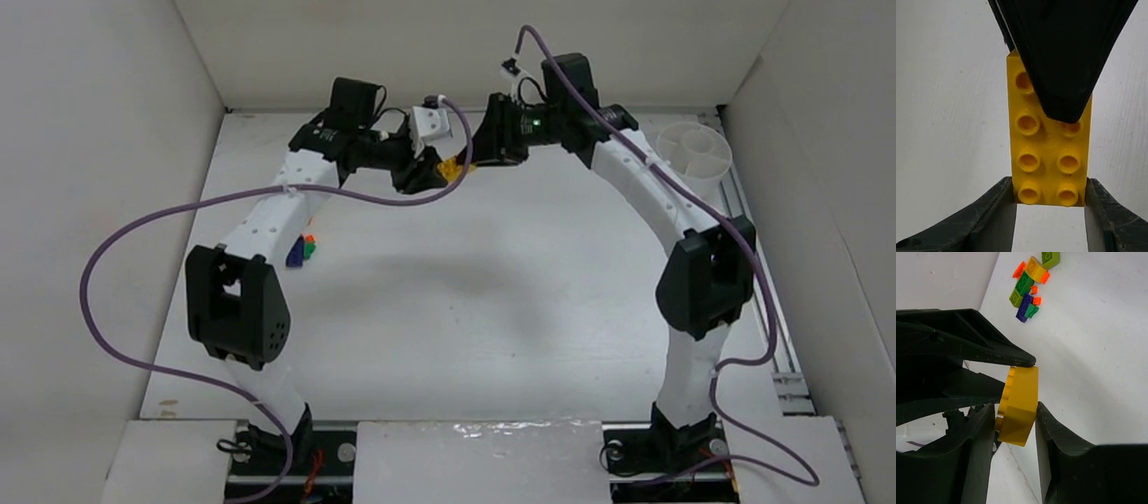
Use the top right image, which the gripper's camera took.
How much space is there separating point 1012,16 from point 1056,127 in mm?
45

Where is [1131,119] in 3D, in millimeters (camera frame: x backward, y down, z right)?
(-354, -8, 128)

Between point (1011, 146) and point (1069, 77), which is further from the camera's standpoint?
point (1011, 146)

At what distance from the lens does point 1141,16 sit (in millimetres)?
389

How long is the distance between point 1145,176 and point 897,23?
1.300 feet

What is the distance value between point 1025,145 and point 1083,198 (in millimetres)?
34

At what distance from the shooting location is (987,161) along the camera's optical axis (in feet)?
1.249

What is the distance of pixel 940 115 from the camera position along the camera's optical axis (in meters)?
0.414

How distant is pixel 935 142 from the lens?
0.404m

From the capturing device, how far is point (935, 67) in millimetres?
437

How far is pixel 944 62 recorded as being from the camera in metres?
0.436

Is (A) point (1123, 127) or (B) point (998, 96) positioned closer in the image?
(A) point (1123, 127)

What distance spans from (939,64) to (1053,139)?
1.137 ft

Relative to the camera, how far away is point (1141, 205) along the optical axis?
32.4cm

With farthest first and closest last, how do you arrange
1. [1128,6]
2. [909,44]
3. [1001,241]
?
1. [909,44]
2. [1001,241]
3. [1128,6]

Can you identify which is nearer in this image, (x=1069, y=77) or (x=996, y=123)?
(x=1069, y=77)

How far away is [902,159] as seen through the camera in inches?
16.09

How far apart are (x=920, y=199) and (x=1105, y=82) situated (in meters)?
0.266

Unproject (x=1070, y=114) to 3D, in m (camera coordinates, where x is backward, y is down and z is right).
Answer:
(-0.109, -0.004, 0.017)

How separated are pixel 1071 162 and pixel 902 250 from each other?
0.076 m

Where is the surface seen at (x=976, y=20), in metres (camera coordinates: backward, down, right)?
(-0.443, -0.142, -0.060)

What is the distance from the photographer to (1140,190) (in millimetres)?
329

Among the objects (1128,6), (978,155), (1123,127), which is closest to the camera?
(1128,6)
